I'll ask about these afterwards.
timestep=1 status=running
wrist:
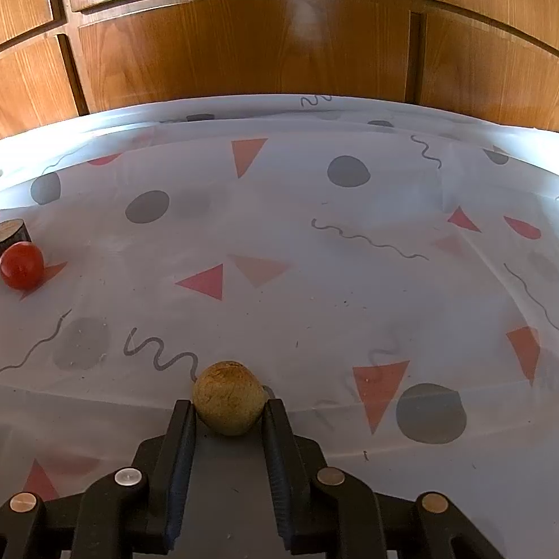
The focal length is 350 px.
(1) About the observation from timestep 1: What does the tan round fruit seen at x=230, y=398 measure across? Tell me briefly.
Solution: Roughly 2.5 centimetres.
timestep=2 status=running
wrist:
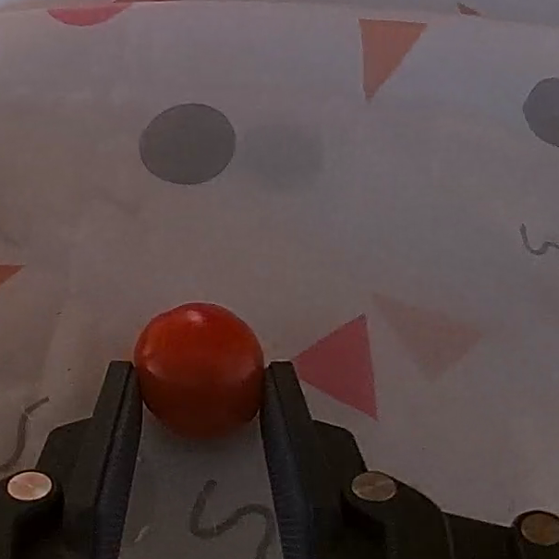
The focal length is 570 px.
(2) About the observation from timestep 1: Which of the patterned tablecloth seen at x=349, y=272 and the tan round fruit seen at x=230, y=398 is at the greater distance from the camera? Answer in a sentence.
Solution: The patterned tablecloth is the more distant one.
